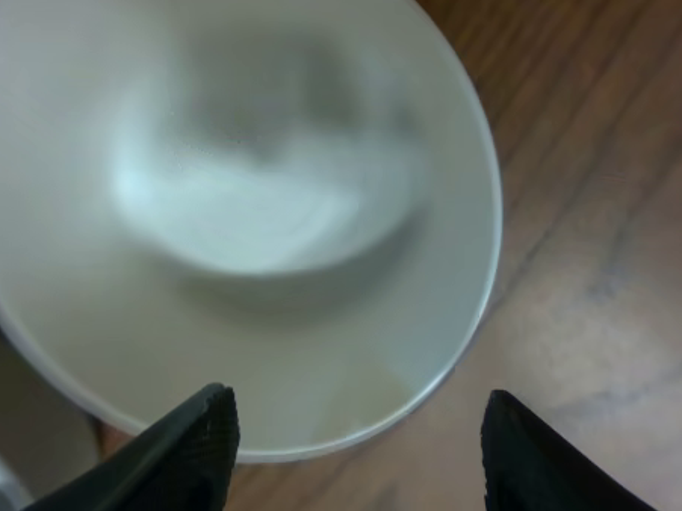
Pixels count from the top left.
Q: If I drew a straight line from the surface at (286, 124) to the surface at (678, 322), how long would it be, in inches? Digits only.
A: 5.2
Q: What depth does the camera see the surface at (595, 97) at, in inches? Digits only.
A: 5.0
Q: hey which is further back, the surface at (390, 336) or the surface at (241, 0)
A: surface at (390, 336)
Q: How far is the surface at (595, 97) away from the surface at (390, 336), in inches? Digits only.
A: 3.6
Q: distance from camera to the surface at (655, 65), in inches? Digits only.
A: 4.8
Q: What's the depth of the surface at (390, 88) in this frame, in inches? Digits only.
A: 5.3
